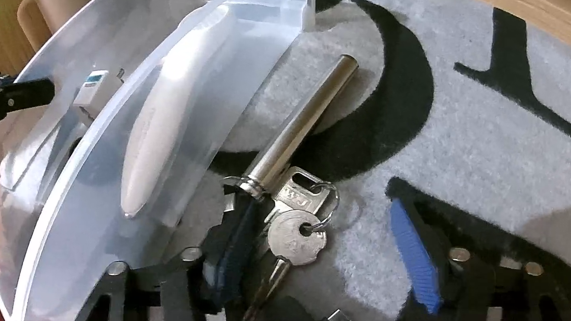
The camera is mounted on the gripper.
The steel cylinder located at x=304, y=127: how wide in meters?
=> roughly 0.014 m
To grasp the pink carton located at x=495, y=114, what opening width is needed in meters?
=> No pink carton in view, so I can't say.
